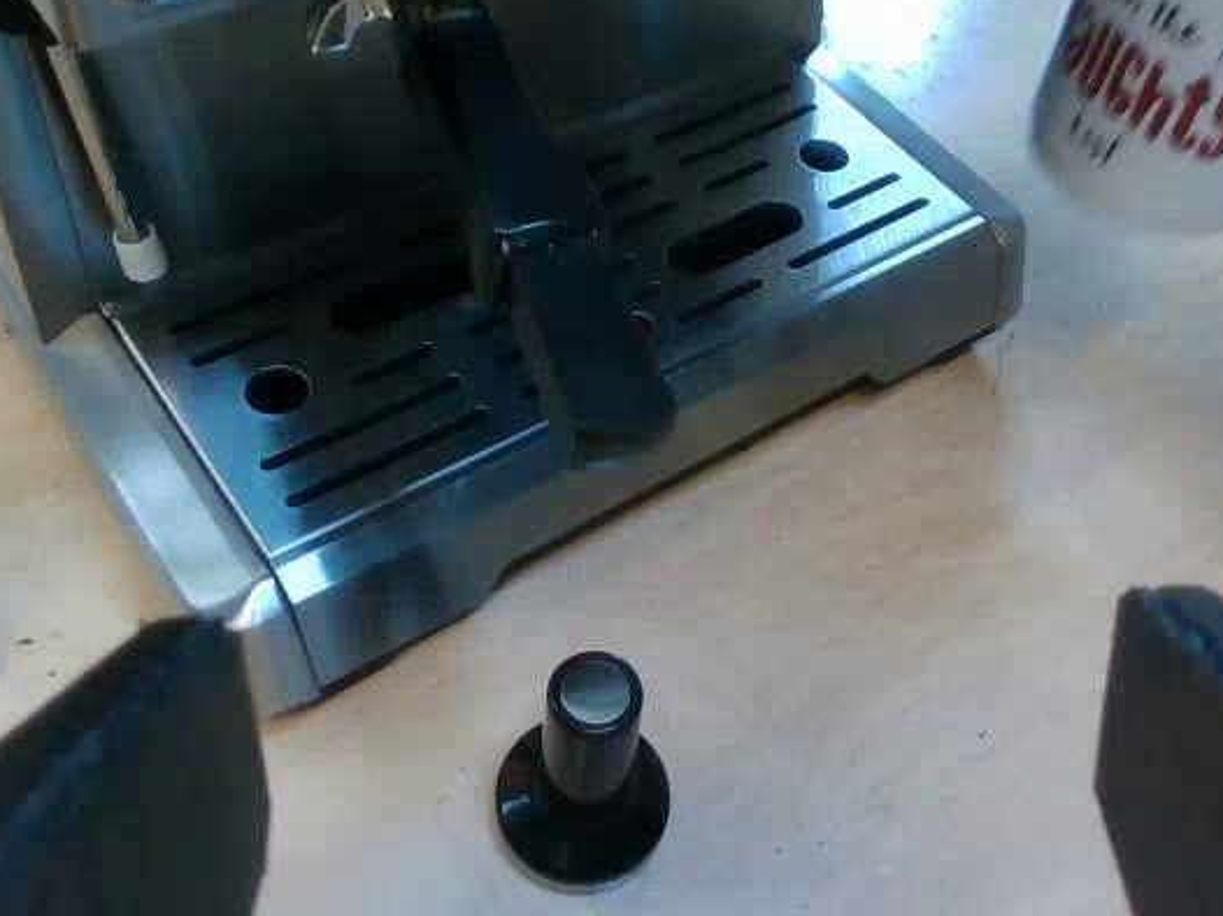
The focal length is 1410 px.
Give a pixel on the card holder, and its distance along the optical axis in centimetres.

not in the image

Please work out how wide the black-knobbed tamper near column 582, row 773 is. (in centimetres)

4.7 centimeters

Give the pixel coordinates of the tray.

column 382, row 419

